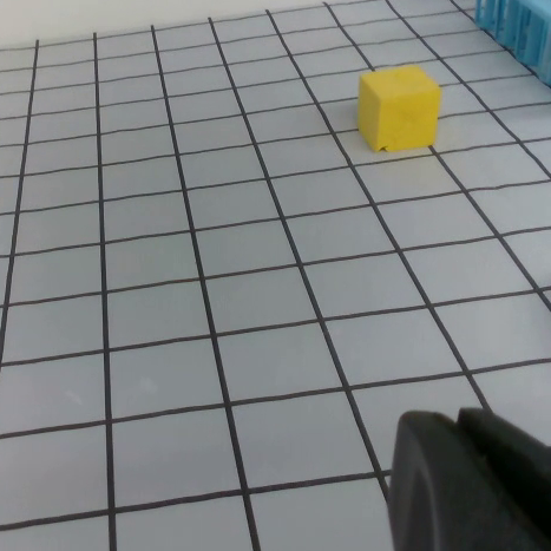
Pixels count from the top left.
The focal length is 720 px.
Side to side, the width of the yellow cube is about 5 cm.
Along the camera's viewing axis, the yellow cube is 42 cm out.
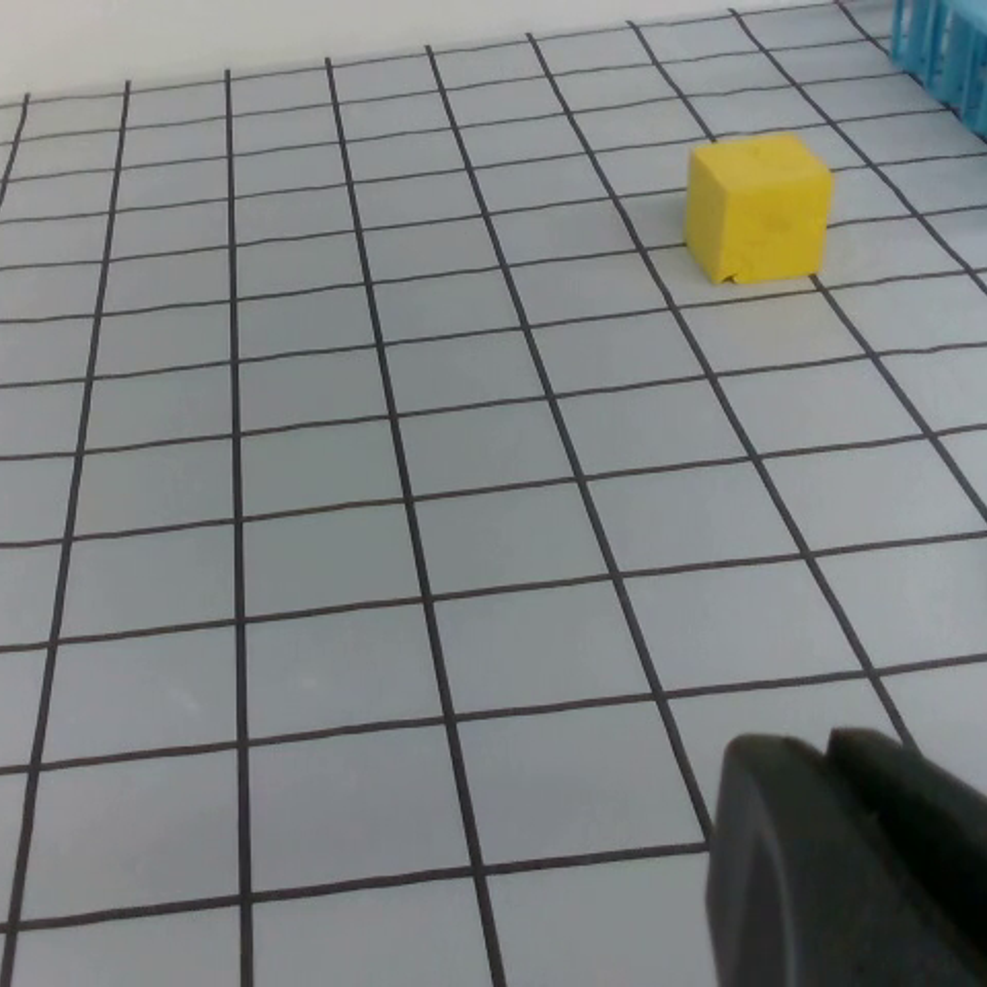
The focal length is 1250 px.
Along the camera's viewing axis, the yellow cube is 42 cm out.
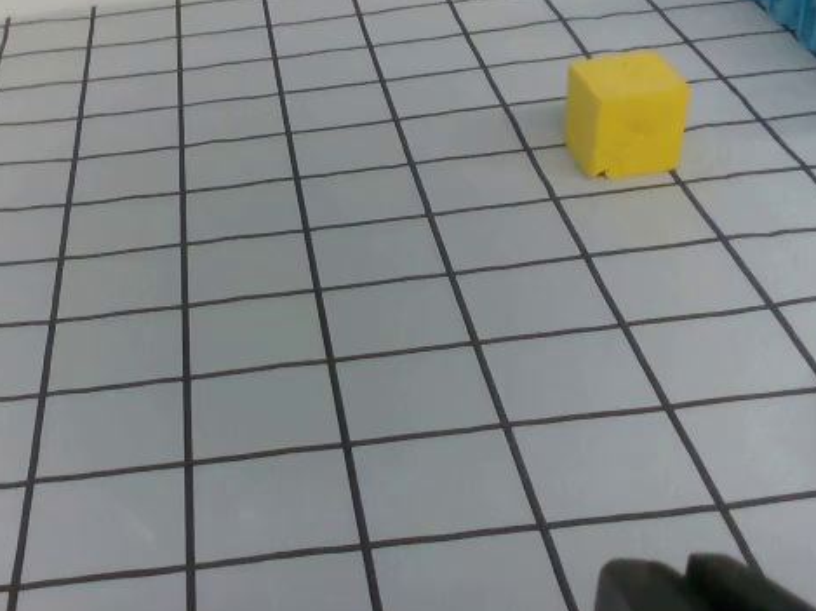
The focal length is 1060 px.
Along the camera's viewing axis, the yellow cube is 42 cm out.
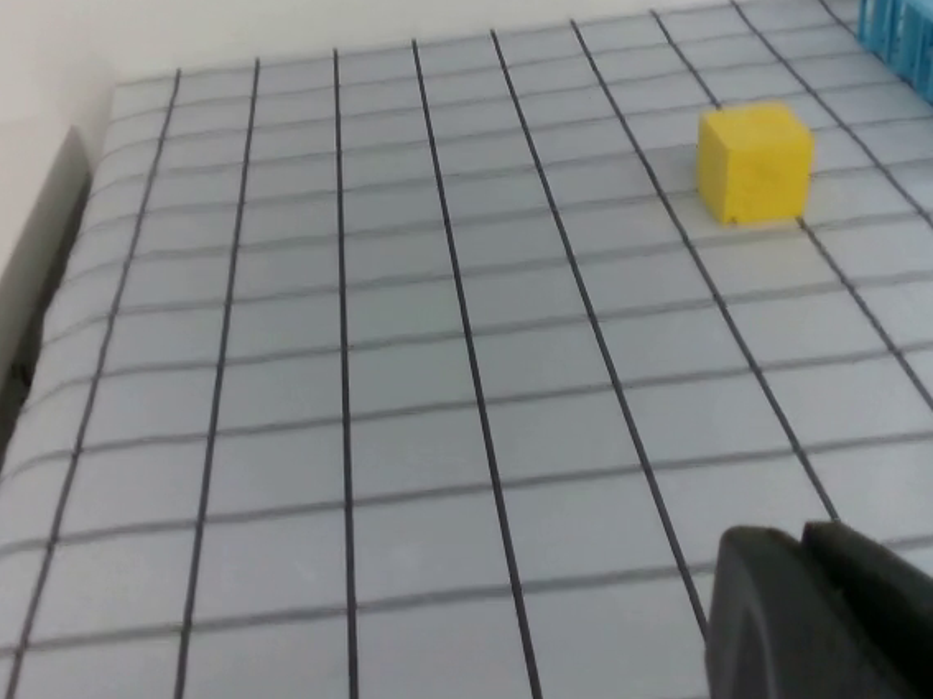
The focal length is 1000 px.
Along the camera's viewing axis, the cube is 43 cm out.
